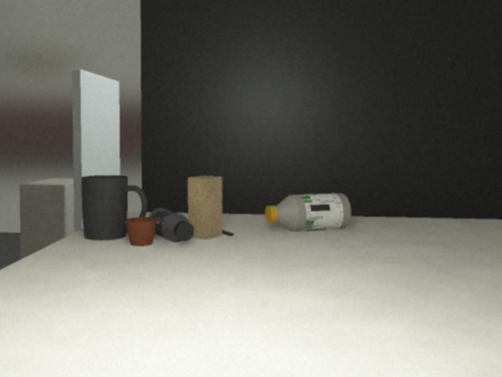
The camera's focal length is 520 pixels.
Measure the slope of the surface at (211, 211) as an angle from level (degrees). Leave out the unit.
90

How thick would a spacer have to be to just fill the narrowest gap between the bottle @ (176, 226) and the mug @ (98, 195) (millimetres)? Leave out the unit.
14

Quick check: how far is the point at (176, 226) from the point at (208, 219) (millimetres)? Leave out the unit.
71

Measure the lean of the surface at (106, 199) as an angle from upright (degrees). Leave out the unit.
1

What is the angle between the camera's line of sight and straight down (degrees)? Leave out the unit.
84

